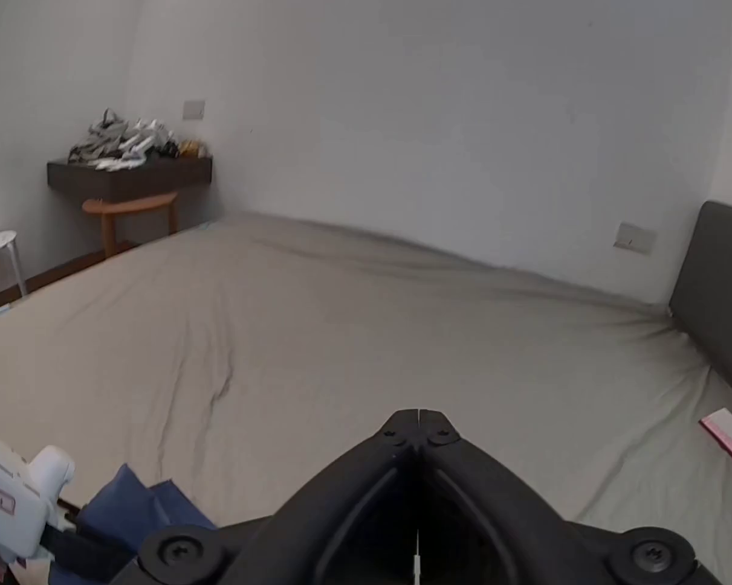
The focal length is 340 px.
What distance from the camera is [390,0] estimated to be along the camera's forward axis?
103.9cm

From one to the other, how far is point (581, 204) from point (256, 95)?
4.950 ft

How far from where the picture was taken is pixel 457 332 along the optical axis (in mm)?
829

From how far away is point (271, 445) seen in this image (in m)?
0.486

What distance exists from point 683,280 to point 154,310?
5.843 ft

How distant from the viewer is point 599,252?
113.4 cm

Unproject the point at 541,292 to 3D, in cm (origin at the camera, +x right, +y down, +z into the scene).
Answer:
(61.7, 0.6, 110.3)

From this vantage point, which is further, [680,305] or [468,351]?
[680,305]

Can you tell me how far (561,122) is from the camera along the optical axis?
1011mm

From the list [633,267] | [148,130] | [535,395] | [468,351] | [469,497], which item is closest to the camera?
[469,497]

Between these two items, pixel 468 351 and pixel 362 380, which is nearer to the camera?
pixel 362 380

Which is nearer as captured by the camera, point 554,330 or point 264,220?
point 554,330

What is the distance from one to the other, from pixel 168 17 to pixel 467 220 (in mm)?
2102

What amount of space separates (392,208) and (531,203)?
0.562 metres

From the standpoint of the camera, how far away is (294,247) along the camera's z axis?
1241 millimetres

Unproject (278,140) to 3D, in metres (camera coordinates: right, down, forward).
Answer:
(-0.421, -0.684, 1.448)

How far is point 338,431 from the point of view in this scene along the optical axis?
1.731 feet

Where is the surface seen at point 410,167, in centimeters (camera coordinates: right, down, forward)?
(16.7, -49.6, 129.1)

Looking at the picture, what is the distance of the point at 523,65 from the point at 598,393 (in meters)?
1.136

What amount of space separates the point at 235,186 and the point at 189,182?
0.241 m

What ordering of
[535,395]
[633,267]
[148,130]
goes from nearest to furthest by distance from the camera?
1. [535,395]
2. [633,267]
3. [148,130]

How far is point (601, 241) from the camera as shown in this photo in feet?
3.665

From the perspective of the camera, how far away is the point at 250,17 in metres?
1.255
